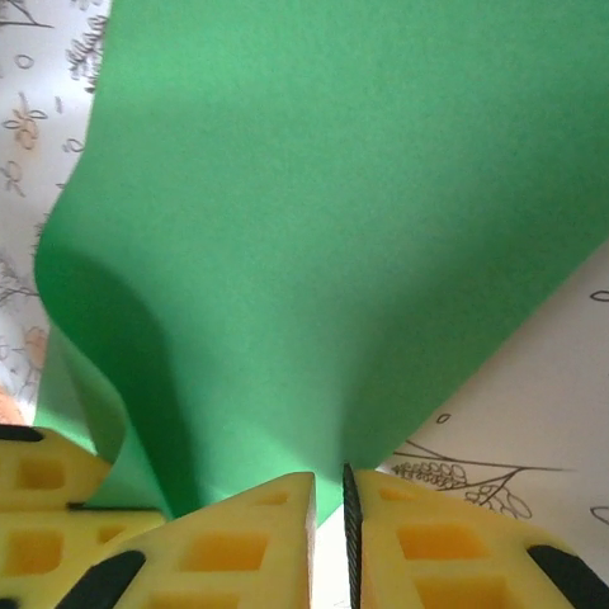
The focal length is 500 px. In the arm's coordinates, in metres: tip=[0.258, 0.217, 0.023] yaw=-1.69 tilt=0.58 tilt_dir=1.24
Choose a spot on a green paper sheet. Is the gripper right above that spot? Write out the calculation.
Green paper sheet: pixel (325, 197)
Where the gripper would land: (356, 467)
Offset right in the image: about -0.006 m
Offset up in the image: about 0.054 m
Image right, in the arm's axes = (cos(yaw), sin(yaw)) = (cos(-1.69), sin(-1.69)) = (-0.119, -0.993)
Image up, in the arm's axes = (-sin(yaw), cos(yaw)) = (0.993, -0.119)
Move = offset right * image right + offset up * image up = -0.006 * (-0.119, -0.993) + 0.054 * (0.993, -0.119) = (0.054, 0.000) m
New position = tip + move = (0.258, 0.217) + (0.054, 0.000) = (0.312, 0.217) m
Length of the move = sqrt(0.054^2 + 0.000^2) = 0.054 m
Lined up (within 0.02 m)? 0.054 >= 0.02, so no
